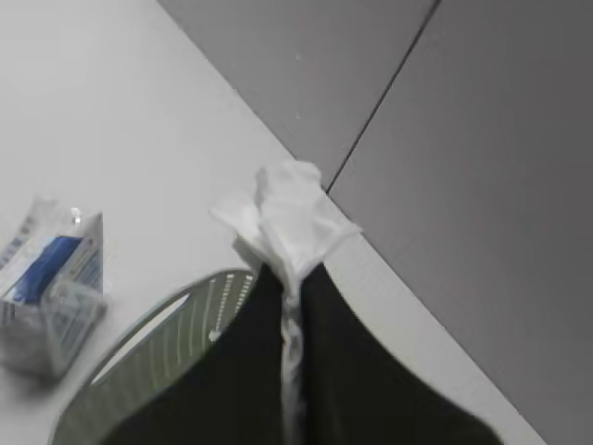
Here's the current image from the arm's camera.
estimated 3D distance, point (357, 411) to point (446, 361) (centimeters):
34.6
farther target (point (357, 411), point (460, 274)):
point (460, 274)
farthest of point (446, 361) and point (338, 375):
point (446, 361)
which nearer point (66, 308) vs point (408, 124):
point (66, 308)
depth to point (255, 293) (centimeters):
10.0
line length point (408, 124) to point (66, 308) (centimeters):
26.6
